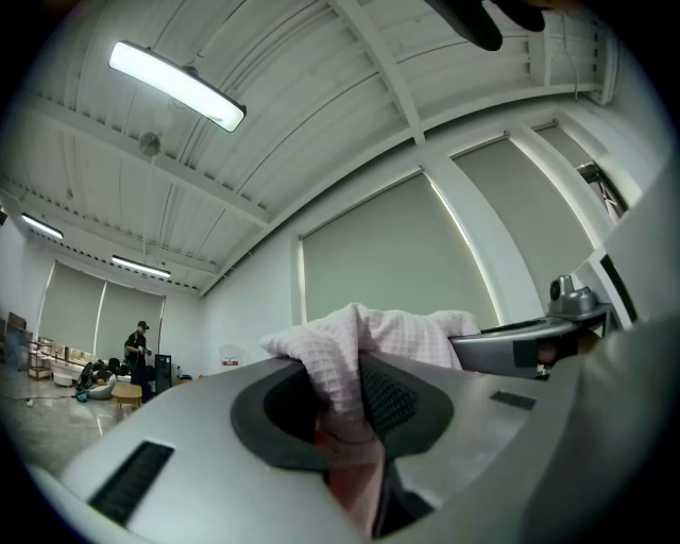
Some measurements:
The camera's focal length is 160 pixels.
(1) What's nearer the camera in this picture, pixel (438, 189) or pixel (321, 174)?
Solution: pixel (438, 189)
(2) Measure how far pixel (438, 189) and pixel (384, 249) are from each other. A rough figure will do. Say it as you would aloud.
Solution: sixty-nine centimetres
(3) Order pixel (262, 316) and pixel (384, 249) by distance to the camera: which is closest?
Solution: pixel (384, 249)
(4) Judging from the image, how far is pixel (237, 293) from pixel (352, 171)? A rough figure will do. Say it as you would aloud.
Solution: two hundred forty-four centimetres
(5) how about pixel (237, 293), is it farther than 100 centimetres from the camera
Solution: yes
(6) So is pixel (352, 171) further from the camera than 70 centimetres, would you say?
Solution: yes
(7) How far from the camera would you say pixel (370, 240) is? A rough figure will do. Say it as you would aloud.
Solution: one hundred forty centimetres
